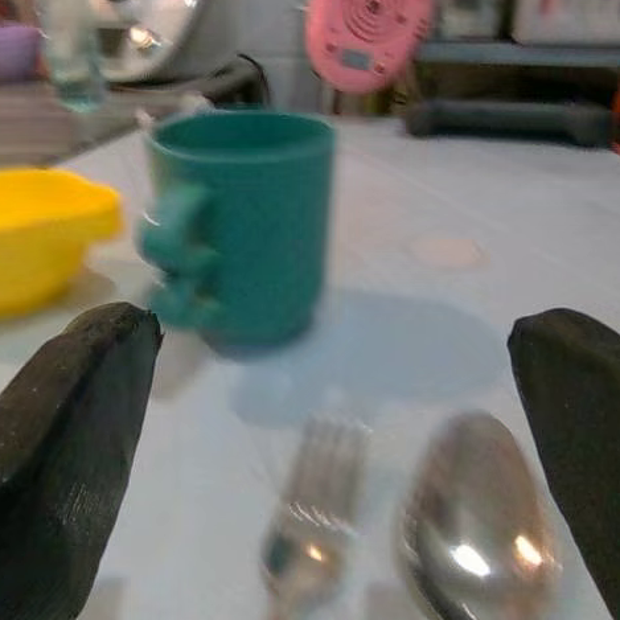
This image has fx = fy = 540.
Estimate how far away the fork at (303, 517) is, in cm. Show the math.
Real size ≈ 2.5 cm
Edges: (276, 509), (354, 533)
Size in pixels = √((354 - 276)² + (533 - 509)²) = 82 px
Distance from the camera = focal length × real size / size in pixels = 540 × 2.5 / 82 = 16.5 cm
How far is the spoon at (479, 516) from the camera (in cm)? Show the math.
Real size ≈ 3.9 cm
Edges: (403, 516), (543, 516)
Size in pixels = 543 - 403 = 140 px
Distance from the camera = focal length × real size / size in pixels = 540 × 3.9 / 140 = 15.0 cm
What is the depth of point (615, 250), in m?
0.338
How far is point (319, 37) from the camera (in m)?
0.590
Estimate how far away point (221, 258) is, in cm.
21.0
